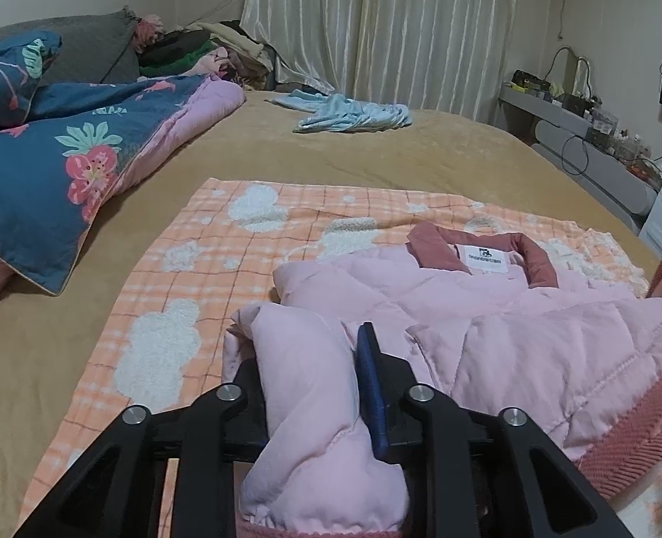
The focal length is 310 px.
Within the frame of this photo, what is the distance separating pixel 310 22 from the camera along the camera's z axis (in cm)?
188.8

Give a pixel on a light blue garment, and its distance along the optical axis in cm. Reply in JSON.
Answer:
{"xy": [354, 114], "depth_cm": 97.1}

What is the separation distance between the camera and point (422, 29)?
1.908m

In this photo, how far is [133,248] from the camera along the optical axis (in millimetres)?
409

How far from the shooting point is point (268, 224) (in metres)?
0.468

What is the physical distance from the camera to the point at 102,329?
293mm

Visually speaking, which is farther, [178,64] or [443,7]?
[443,7]

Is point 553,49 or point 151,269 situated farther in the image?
point 553,49

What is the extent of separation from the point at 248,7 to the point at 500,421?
2.718m

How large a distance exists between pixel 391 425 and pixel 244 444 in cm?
3.9

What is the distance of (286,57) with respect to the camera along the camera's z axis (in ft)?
6.822

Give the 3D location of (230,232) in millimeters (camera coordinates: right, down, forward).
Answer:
(-150, -53, 447)

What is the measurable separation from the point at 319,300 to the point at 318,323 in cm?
15.7

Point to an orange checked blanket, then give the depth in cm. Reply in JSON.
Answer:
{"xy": [222, 241], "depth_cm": 42.9}

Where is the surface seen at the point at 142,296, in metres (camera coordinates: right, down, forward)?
(-0.235, 0.037, 0.340)

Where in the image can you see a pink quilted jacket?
(517, 342)

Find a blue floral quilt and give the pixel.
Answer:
(44, 154)

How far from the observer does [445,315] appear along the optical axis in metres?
0.257

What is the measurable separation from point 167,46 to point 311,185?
162.0cm

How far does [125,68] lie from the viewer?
1.191 metres

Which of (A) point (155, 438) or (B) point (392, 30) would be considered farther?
(B) point (392, 30)
